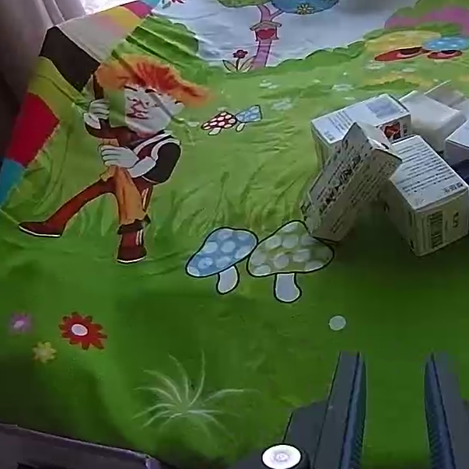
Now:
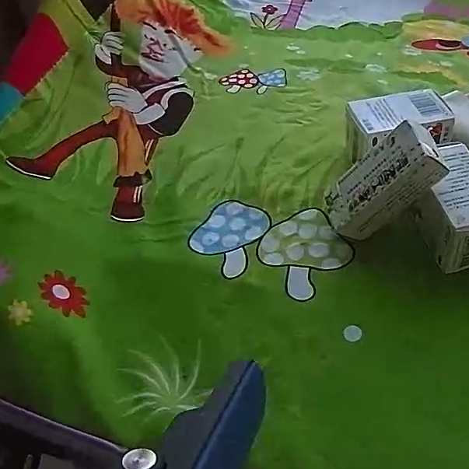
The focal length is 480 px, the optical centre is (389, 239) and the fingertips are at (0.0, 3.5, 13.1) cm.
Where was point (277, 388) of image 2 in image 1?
[272, 383]
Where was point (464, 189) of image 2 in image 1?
[421, 174]
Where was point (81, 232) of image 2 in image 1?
[91, 277]
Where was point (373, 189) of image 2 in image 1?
[336, 190]
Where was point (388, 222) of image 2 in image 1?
[358, 219]
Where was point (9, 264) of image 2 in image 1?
[30, 314]
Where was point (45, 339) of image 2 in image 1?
[67, 375]
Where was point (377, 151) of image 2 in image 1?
[336, 156]
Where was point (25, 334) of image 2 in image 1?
[50, 371]
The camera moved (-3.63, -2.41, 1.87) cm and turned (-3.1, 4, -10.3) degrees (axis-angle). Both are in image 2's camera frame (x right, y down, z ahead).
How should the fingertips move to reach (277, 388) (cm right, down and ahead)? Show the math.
Same point in image 1: (272, 383)
Lens distortion: large, but it mostly cancels out here
With the camera's turn undone = (272, 383) rotated by (3.1, -4, 10.3) degrees = (216, 332)
Disparity in x = 216 - 277 = -61 px
Pixels from centre = 216 - 389 = -173 px
Depth = (focal length × move right - pixels from centre × move ahead) / disparity = (480 × (-3.63) - (-173) × 1.87) / (-61) = (-1742.4 - (-323.51)) / (-61) = -1418.89 / (-61) = 23.3 cm
Right of the camera ≈ -5.7 cm
Down from the camera ≈ 7.7 cm
Offset = (right, down, depth) - fingertips = (-5.7, 7.7, 23.3) - (0.0, 3.5, 13.1) = (-5.7, 4.2, 10.2) cm
Would closing now pinch that exact spot? no
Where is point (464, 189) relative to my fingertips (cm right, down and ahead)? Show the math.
Same point in image 1: (421, 174)
Lens distortion: small
With the camera's turn undone = (421, 174) rotated by (3.1, -4, 10.3) degrees = (401, 152)
Disparity in x = 401 - 464 = -63 px
Pixels from centre = 401 - 389 = 12 px
Depth = (focal length × move right - pixels from centre × move ahead) / disparity = (480 × (-3.63) - 12 × 1.87) / (-63) = (-1742.4 - 22.44) / (-63) = -1764.84 / (-63) = 28.0 cm
Right of the camera = (x - centre x) × depth / focal length = (464 - 389) × 28.0 / 480 = 4.4 cm
Down from the camera = (y - centre y) × depth / focal length = (189 - 239) × 28.0 / 480 = -2.9 cm
Offset = (right, down, depth) - fingertips = (4.4, -2.9, 28.0) - (0.0, 3.5, 13.1) = (4.4, -6.4, 14.9) cm
Would closing now pinch that exact spot? no
